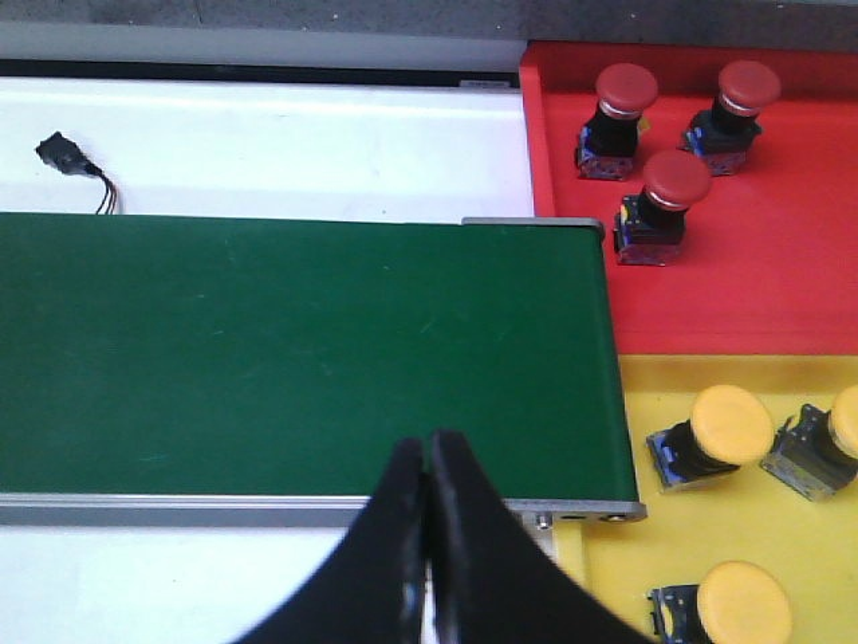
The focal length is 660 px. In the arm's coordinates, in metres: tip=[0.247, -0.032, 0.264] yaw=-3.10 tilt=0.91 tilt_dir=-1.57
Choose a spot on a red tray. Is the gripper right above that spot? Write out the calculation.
Red tray: at (791, 256)
Spot straight below the gripper: (419, 616)
Gap right in the image ~ 0.248 m
Gap up in the image ~ 0.221 m
Image right, in the arm's axes = (cos(yaw), sin(yaw)) = (cos(-3.10), sin(-3.10)) = (-0.999, -0.042)
Image up, in the arm's axes = (-sin(yaw), cos(yaw)) = (0.042, -0.999)
Move = gap right * image right + gap up * image up = 0.248 * (-0.999, -0.042) + 0.221 * (0.042, -0.999) = (-0.238, -0.231) m
Goal = tip + move = (0.247, -0.032) + (-0.238, -0.231) = (0.009, -0.263) m
Distance to move = sqrt((-0.238)**2 + (-0.231)**2) = 0.332 m
Lined up (within 0.02 m)? 0.332 >= 0.02, so no
